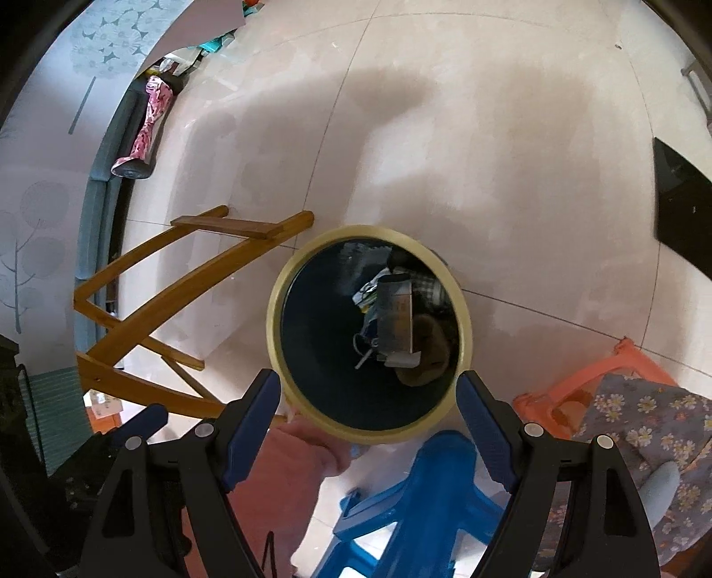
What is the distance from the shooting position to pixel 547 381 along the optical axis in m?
0.525

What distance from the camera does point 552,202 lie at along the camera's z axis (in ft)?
1.645

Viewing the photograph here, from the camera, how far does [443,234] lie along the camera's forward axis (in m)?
0.614

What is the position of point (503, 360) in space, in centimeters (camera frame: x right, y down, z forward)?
(31.3, 12.9, 56.9)

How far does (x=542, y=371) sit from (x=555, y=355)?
1.82 inches

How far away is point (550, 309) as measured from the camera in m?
0.522

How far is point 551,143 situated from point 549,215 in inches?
8.12

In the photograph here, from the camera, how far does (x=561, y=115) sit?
0.453 meters

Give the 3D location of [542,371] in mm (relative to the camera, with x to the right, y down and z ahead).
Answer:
(406, 156, 531)

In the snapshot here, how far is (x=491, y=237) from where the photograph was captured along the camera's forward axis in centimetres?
56.9

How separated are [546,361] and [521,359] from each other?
66 mm

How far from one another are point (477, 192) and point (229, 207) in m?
0.852

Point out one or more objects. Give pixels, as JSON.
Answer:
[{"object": "orange stool", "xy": [578, 393]}, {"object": "pink-clad leg", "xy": [298, 453]}]

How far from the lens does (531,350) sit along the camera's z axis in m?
0.542

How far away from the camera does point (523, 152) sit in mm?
516
